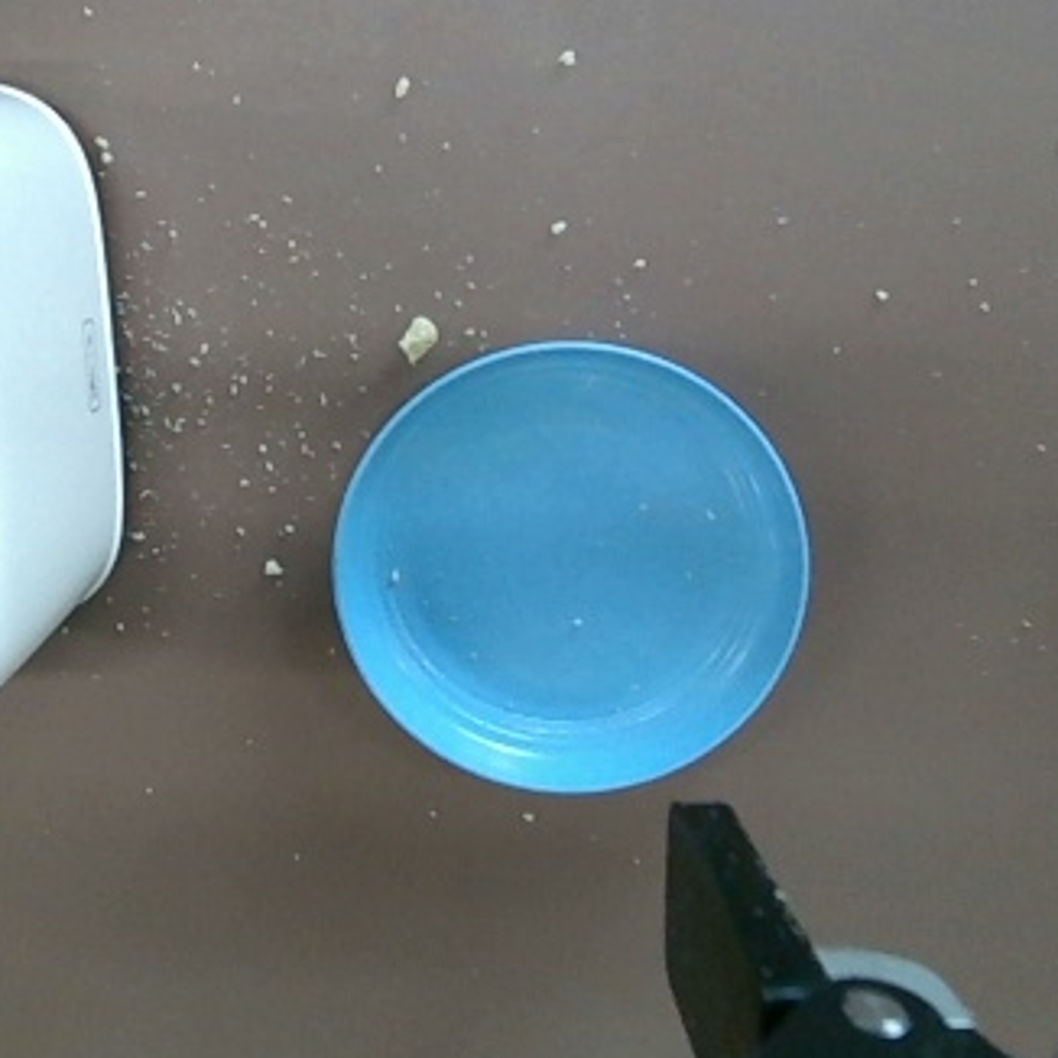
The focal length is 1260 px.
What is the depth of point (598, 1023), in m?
0.589
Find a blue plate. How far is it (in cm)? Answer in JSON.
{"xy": [576, 537], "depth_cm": 54.2}
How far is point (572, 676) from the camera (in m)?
0.553
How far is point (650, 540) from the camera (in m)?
0.539
